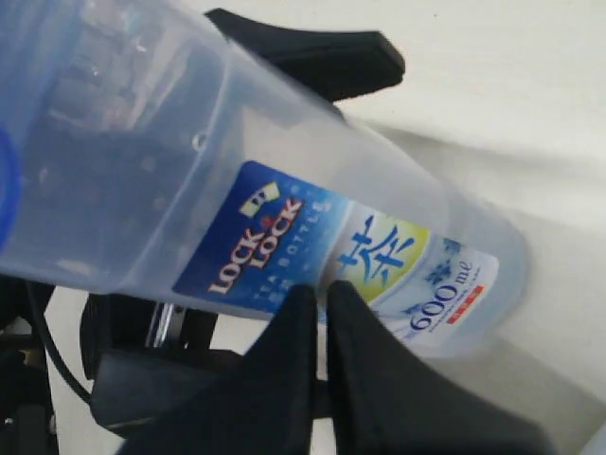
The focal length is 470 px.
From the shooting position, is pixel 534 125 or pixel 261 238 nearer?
pixel 261 238

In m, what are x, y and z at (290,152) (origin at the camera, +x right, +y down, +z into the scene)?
(-0.003, -0.012, 0.101)

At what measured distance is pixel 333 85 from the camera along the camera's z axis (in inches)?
5.13

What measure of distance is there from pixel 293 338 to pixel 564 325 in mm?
119

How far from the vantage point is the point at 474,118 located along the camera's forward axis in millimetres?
217

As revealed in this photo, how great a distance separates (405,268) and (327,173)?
4.1 cm

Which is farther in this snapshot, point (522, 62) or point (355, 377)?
point (522, 62)

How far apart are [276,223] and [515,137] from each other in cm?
13.8

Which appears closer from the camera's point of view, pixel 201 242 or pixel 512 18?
pixel 201 242

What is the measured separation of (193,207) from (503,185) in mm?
146

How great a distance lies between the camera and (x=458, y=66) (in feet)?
0.769

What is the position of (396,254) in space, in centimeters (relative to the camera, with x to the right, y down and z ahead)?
(2.5, 1.2, 12.6)

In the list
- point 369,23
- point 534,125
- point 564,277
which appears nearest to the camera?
point 564,277

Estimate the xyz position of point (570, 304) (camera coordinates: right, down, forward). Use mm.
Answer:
(92, 32, 162)

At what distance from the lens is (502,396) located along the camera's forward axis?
16.9cm

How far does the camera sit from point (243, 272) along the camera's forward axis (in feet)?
0.356

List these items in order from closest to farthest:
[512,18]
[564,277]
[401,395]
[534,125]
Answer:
[401,395]
[564,277]
[534,125]
[512,18]

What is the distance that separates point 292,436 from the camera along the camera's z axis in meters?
0.053

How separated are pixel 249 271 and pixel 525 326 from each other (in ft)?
0.378

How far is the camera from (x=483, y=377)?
17.6 cm

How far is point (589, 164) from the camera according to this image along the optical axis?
0.564ft

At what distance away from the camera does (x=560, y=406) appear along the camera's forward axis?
0.506 ft

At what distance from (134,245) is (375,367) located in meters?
0.051
